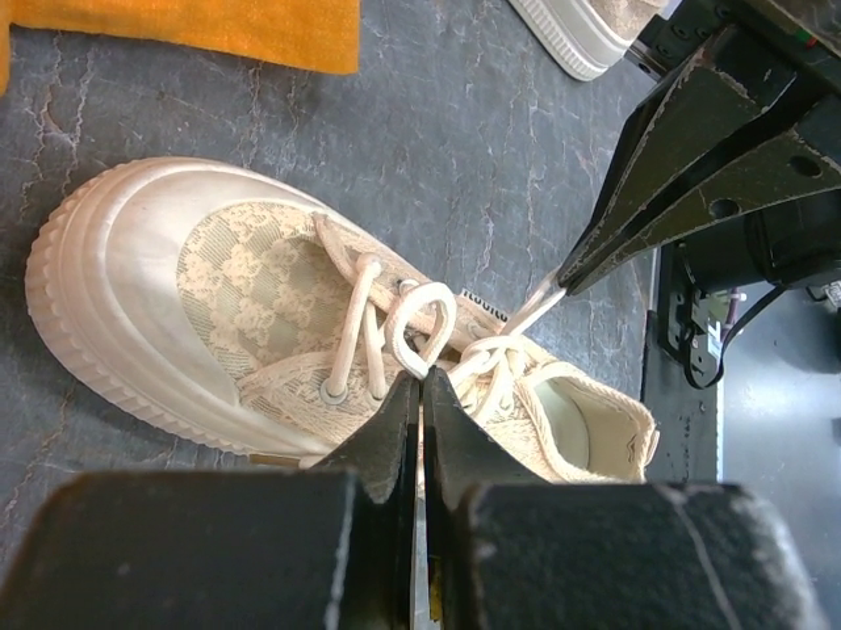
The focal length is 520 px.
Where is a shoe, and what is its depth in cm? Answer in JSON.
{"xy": [217, 302], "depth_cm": 16.0}
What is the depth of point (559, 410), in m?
0.258
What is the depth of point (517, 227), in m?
0.337
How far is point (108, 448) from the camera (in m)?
0.171
